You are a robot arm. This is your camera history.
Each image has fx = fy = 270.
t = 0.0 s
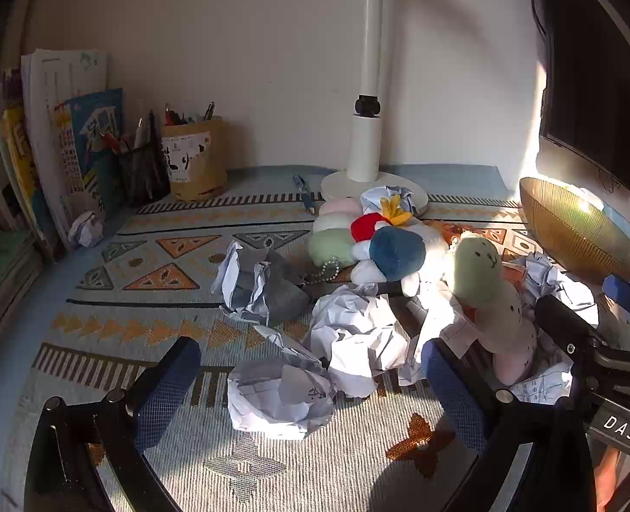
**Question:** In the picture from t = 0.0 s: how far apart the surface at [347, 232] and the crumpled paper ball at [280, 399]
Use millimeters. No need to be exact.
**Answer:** Measured in 3D, the distance from the surface at [347, 232] to the crumpled paper ball at [280, 399] is 165 mm.

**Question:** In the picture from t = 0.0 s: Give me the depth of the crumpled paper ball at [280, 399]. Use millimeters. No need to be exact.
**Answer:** In camera coordinates, the crumpled paper ball at [280, 399] has a depth of 102 mm.

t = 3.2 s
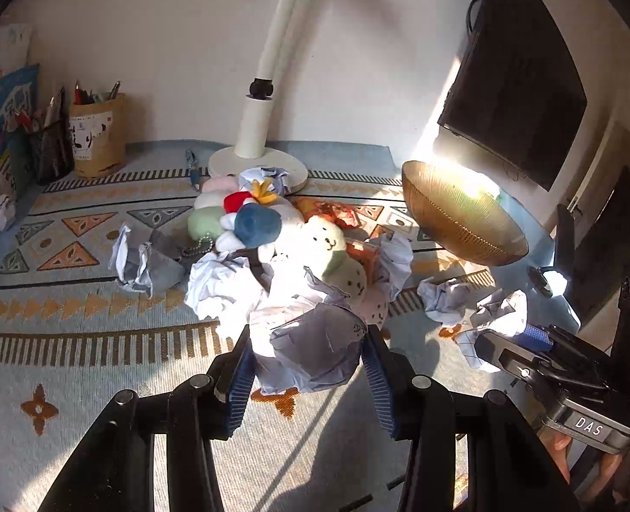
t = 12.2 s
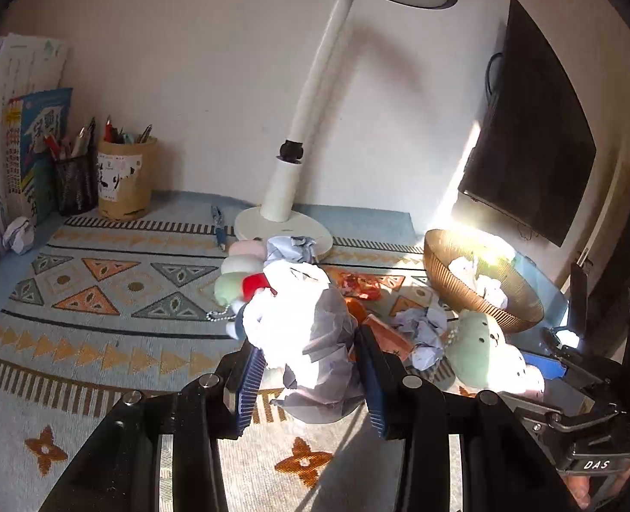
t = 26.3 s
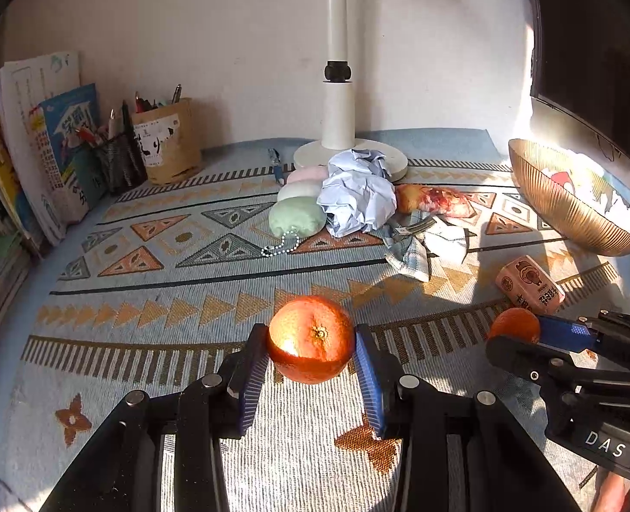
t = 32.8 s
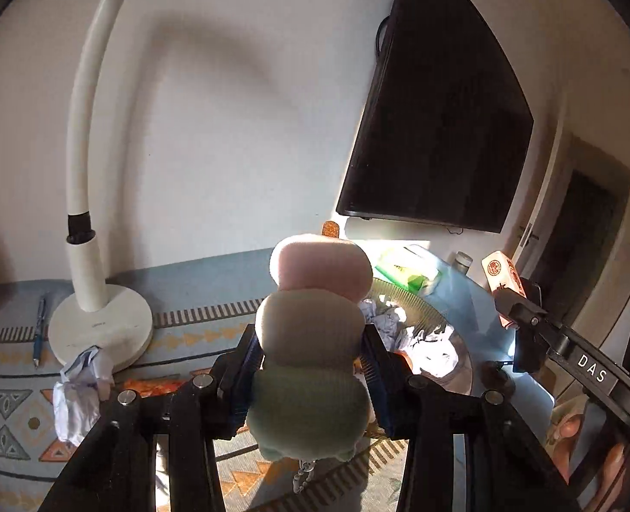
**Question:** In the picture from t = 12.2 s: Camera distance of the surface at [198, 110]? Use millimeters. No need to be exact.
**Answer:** The camera is separated from the surface at [198, 110] by 356 mm.

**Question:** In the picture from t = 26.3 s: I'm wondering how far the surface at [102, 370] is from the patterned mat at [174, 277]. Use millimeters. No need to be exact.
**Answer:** The real-world distance between the patterned mat at [174, 277] and the surface at [102, 370] is approximately 101 mm.

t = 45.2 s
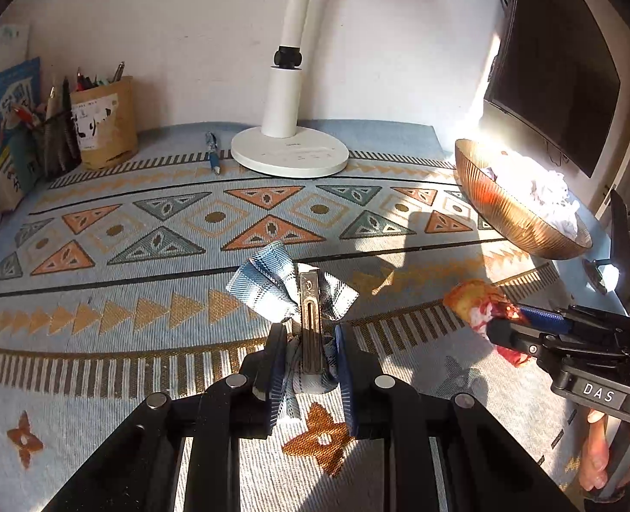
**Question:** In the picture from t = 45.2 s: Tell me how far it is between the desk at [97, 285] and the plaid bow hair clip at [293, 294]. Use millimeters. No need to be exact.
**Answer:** The desk at [97, 285] and the plaid bow hair clip at [293, 294] sit about 156 mm from each other.

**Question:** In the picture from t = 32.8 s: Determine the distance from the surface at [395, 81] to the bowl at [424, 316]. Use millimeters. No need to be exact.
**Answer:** The actual distance between the surface at [395, 81] and the bowl at [424, 316] is close to 357 mm.

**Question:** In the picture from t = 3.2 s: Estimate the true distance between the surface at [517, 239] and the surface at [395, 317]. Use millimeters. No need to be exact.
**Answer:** The surface at [517, 239] and the surface at [395, 317] are 329 mm apart.

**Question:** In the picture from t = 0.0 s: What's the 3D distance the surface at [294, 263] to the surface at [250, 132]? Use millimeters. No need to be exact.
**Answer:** Measured point to point, the surface at [294, 263] and the surface at [250, 132] are 276 mm apart.

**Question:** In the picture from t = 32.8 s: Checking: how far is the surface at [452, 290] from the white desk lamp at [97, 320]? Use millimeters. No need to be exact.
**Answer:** A straight line from the surface at [452, 290] to the white desk lamp at [97, 320] would be 684 mm long.

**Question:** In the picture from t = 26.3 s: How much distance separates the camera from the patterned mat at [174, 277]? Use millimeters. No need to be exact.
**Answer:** The distance from the camera to the patterned mat at [174, 277] is 200 mm.

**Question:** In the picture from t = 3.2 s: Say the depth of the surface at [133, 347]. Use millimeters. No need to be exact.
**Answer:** The surface at [133, 347] is at a depth of 159 mm.

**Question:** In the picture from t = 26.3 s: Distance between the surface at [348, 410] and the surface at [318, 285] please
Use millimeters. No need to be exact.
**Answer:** From the surface at [348, 410] to the surface at [318, 285] it is 92 mm.

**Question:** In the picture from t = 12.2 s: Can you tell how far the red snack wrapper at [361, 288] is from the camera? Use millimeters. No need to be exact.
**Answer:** Relative to the camera, the red snack wrapper at [361, 288] sits at a depth of 334 mm.

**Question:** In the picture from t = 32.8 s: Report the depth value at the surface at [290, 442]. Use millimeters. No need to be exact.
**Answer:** Along the camera's viewing axis, the surface at [290, 442] is 81 mm out.

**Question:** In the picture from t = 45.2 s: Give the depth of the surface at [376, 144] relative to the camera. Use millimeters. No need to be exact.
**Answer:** From where the picture was taken, the surface at [376, 144] is about 420 mm away.

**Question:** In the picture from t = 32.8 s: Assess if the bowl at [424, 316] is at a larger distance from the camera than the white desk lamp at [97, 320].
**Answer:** Yep

